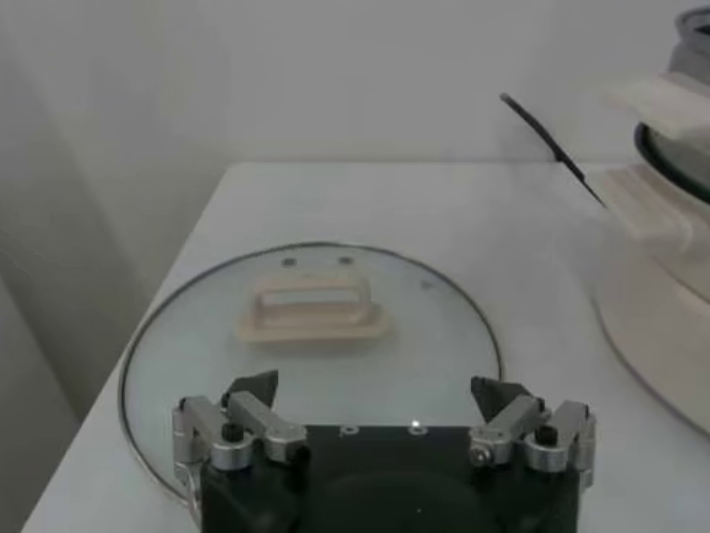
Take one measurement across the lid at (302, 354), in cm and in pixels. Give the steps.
Physical size ≈ 28.4 cm
Edges: (119, 401), (477, 310)
Apparent size = √((477 − 119)² + (401 − 310)²) = 369 px
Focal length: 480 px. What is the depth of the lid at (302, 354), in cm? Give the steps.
Depth = focal length × physical size / apparent size = 480 × 28.4 / 369 = 36.9 cm
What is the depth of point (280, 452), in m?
0.143
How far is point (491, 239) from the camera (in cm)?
49.9
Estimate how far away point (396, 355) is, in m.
0.363
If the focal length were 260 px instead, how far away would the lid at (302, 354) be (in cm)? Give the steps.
Depth = focal length × physical size / apparent size = 260 × 28.4 / 369 = 20.0 cm
